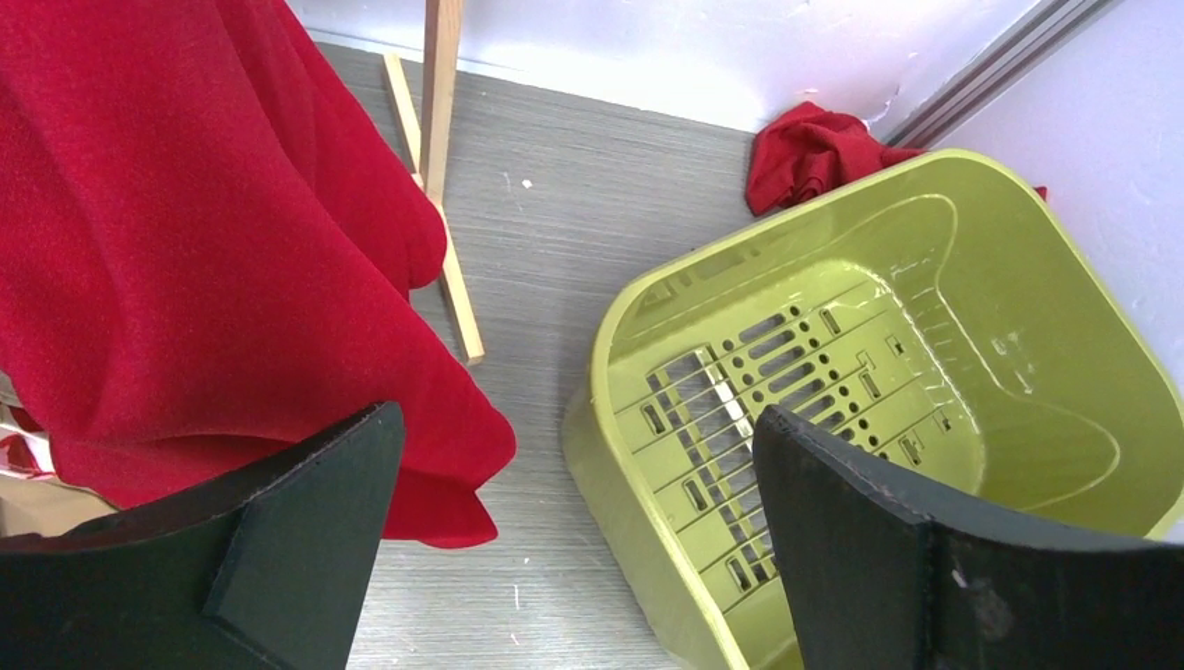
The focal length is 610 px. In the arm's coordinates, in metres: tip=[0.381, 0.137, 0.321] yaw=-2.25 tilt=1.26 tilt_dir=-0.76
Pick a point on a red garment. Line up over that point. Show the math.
Red garment: at (166, 191)
Going straight down, the gripper lands at: (474, 524)
Gap right in the image ≈ -0.077 m
Gap up in the image ≈ 0.017 m
Image right, in the arm's axes = (cos(yaw), sin(yaw)) = (cos(-2.25), sin(-2.25)) = (-0.628, -0.778)
Image up, in the arm's axes = (-sin(yaw), cos(yaw)) = (0.778, -0.628)
Move = gap right × image right + gap up × image up = -0.077 × (-0.628, -0.778) + 0.017 × (0.778, -0.628) = (0.062, 0.049) m
New position = tip + move = (0.381, 0.137) + (0.062, 0.049) = (0.443, 0.186) m
Length of the move = √(0.062² + 0.049²) = 0.079 m
Lined up to begin with (within 0.02 m)? 0.079 ≥ 0.02, so no
